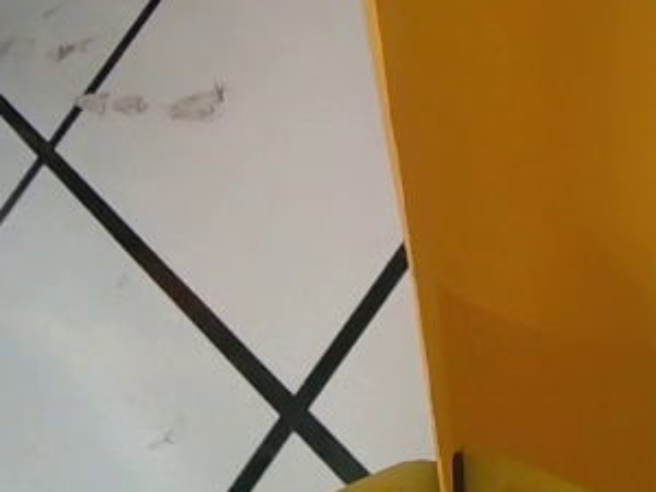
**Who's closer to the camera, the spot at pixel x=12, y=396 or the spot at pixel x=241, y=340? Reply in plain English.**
The nearer one is the spot at pixel x=241, y=340.

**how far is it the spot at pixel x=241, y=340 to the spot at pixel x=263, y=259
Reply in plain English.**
Roughly 1.5 centimetres in a straight line.

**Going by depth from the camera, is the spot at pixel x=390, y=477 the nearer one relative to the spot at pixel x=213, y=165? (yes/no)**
Yes.

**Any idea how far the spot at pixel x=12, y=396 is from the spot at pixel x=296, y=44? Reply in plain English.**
Best guess: 9.2 centimetres.

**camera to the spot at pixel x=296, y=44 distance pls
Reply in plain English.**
Estimated at 17.2 centimetres.

